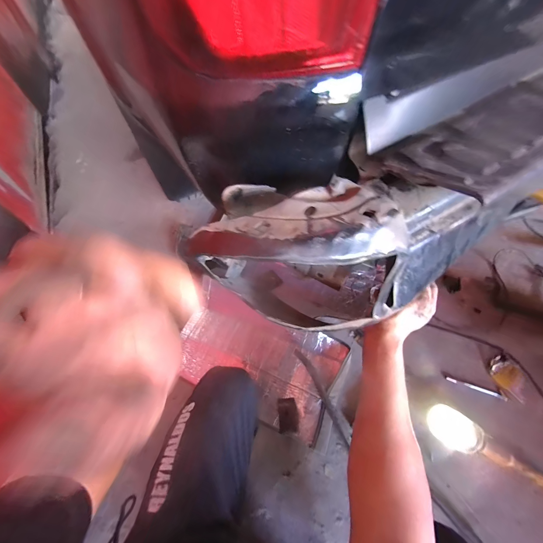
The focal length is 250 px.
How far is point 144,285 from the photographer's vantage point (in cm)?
15.5

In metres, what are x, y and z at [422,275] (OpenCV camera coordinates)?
(0.193, 0.005, 0.319)

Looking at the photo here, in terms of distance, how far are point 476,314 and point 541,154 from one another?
0.818 m

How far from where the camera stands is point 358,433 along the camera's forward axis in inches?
13.36

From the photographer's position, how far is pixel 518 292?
911 millimetres

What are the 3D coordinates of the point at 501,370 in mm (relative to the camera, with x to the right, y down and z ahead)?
(699, 300, 759)

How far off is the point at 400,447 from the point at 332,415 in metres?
0.475

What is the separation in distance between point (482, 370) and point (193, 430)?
865mm

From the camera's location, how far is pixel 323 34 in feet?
0.618

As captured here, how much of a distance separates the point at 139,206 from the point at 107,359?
1240mm

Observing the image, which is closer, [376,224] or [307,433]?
[376,224]

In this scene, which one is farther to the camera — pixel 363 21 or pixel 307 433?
pixel 307 433

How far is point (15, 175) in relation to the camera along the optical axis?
105.9 centimetres

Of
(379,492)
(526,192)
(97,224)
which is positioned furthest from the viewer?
(97,224)

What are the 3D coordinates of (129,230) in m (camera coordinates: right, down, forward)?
(-0.677, -0.197, 1.190)

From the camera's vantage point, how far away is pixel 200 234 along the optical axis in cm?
23.4

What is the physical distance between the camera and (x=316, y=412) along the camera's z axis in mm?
734

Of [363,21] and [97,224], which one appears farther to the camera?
[97,224]

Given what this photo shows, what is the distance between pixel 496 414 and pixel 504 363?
149 mm

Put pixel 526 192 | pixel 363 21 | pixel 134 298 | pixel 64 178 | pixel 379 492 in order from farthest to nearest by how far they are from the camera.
pixel 64 178, pixel 379 492, pixel 526 192, pixel 363 21, pixel 134 298

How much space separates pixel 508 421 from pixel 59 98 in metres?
3.206

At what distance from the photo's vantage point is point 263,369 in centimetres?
81.8

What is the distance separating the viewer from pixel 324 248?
0.646 feet
